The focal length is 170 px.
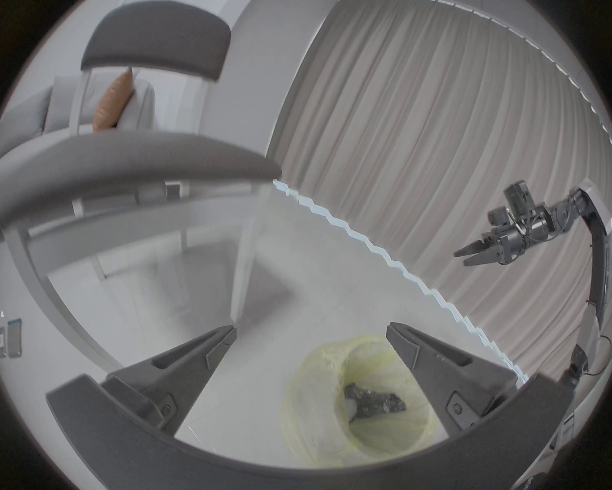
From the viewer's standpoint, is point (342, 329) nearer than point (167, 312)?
No

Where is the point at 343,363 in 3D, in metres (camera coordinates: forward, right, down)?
(0.235, 0.061, 0.194)

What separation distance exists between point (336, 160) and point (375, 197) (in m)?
0.497

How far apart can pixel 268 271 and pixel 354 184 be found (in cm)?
108.6

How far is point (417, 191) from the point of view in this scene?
110.2 centimetres

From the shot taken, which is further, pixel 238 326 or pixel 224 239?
pixel 224 239

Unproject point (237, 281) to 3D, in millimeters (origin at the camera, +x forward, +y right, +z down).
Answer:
(366, -161, 82)

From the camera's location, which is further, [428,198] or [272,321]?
[428,198]

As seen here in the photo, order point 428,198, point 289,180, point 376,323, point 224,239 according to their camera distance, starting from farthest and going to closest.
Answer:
point 289,180, point 428,198, point 224,239, point 376,323

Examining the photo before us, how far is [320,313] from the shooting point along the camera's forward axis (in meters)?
0.612

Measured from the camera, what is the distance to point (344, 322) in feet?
2.004

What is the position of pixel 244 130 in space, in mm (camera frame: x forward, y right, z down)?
(1490, -667, -1243)

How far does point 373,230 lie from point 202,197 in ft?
4.577

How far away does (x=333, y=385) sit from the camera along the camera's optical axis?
0.197 metres

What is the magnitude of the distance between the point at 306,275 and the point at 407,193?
99.8 cm

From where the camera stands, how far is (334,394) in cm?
18.5

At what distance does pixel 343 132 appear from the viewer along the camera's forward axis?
1.310 metres

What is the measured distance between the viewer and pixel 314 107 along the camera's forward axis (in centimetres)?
138.6

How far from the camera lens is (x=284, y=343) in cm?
46.0

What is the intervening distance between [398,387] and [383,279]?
2.645ft

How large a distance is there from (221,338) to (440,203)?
56.86 inches

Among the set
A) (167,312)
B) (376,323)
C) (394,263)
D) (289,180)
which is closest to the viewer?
(167,312)

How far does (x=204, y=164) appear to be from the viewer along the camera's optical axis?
0.487ft
